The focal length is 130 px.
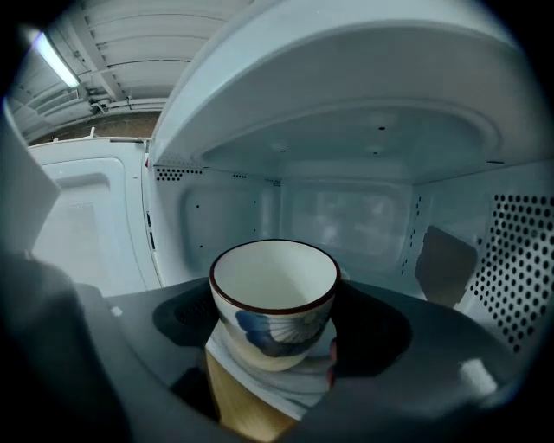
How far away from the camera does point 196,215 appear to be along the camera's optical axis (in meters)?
0.159

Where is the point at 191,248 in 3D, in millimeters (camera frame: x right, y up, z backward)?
(-114, -39, -156)

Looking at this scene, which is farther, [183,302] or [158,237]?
[158,237]

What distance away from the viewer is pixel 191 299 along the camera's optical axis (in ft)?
0.220

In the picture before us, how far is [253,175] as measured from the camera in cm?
24.7

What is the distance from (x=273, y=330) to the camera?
6.5cm

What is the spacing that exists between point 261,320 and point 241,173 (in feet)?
0.717

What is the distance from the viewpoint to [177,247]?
0.139 metres

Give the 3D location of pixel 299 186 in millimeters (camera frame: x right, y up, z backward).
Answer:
(51, 75, -294)

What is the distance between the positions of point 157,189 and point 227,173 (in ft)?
0.355

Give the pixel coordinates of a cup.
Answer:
(273, 281)

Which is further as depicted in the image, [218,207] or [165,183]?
[218,207]

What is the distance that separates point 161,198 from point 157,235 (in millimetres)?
42

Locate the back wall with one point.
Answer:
(347,211)

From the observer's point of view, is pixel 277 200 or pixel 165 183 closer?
pixel 165 183

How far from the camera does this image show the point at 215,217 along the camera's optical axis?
189 millimetres

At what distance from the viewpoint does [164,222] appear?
0.402 ft

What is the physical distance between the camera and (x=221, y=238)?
0.200 m

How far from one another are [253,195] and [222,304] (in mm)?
216
